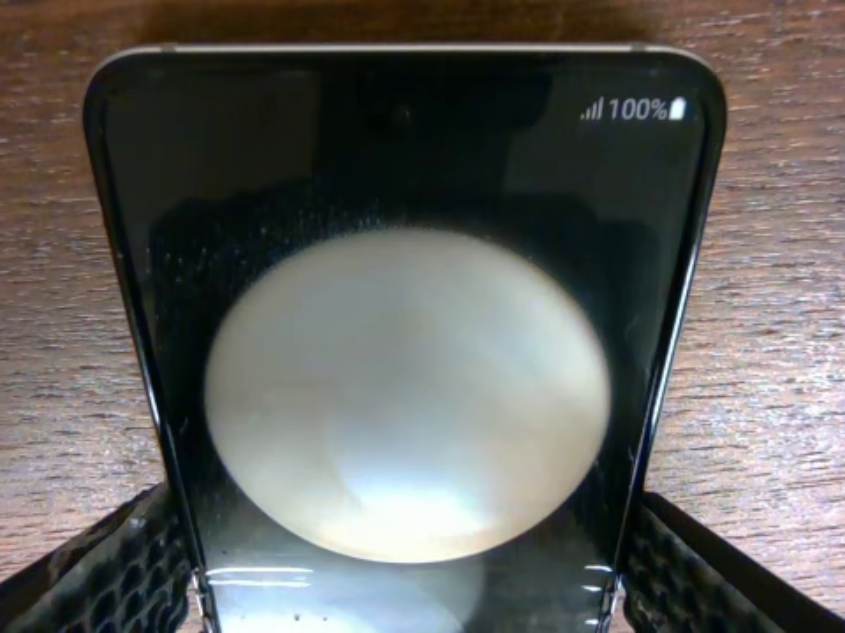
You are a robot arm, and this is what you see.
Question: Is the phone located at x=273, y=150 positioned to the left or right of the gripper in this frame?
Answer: left

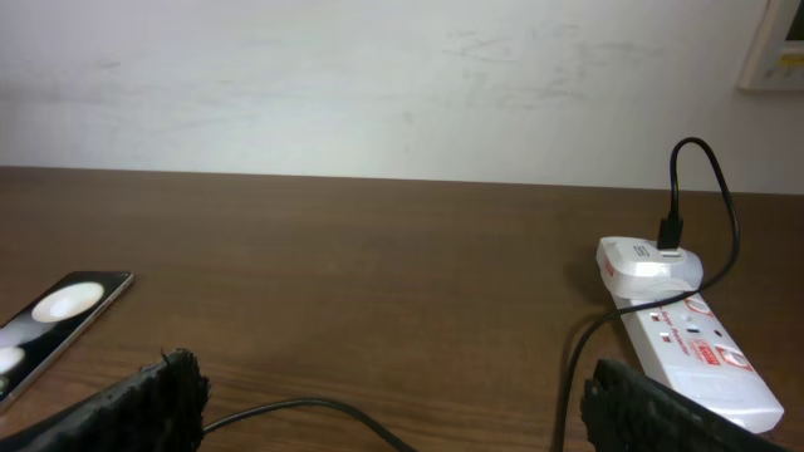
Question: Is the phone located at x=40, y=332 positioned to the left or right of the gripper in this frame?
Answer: left

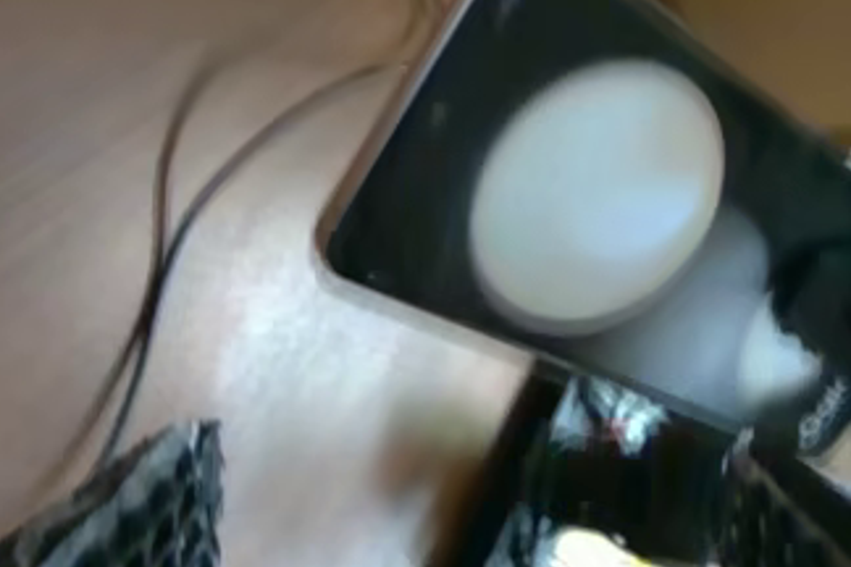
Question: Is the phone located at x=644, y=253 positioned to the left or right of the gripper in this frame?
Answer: right

